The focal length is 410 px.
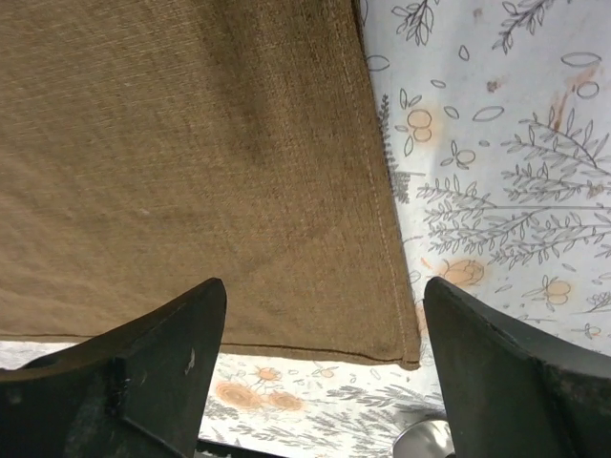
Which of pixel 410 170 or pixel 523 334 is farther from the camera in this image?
pixel 410 170

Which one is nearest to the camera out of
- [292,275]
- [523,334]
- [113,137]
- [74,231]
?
[523,334]

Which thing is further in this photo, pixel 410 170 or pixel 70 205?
pixel 70 205

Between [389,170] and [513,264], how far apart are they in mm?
75

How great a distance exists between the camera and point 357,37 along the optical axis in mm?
139

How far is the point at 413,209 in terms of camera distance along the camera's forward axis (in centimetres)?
18.1

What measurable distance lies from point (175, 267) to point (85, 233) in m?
0.06

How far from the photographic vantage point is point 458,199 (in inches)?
6.79

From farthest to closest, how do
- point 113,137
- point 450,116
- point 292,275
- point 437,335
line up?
1. point 292,275
2. point 113,137
3. point 450,116
4. point 437,335

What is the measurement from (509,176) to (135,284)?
227 millimetres

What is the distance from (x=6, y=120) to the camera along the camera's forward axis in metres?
0.21

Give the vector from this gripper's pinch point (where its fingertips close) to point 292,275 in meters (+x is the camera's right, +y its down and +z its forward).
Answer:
(-0.014, 0.005, 0.078)

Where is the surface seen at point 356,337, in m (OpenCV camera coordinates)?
(0.031, 0.065, 0.247)

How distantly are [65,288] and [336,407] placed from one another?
215 millimetres

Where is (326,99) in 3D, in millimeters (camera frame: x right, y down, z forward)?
(8, -49, 157)

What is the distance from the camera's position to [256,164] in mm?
186

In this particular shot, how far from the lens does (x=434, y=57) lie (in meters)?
0.14

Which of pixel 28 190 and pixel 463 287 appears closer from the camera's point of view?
pixel 463 287

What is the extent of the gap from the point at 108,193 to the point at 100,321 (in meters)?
0.13

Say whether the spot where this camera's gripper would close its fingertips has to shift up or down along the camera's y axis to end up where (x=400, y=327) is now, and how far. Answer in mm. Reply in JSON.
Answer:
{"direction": "down", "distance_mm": 35}

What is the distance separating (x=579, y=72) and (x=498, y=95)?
25 millimetres

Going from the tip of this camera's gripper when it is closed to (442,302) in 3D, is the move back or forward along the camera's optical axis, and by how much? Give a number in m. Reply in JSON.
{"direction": "back", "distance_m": 0.026}

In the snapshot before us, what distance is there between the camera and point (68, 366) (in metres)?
0.07

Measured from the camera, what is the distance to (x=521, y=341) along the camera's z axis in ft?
0.27

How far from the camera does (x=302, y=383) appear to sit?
0.993ft

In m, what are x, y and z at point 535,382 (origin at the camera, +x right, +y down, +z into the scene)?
(0.039, 0.026, 0.067)

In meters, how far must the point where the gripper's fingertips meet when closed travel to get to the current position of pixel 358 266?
0.07
